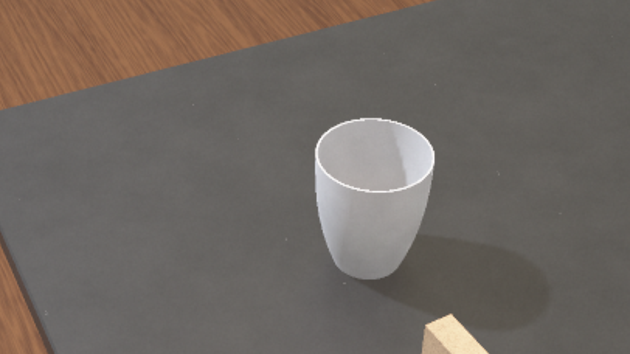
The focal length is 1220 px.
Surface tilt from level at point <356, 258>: 76°
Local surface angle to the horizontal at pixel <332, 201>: 87°
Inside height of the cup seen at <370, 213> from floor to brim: 9.5 cm
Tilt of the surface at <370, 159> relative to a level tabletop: 85°
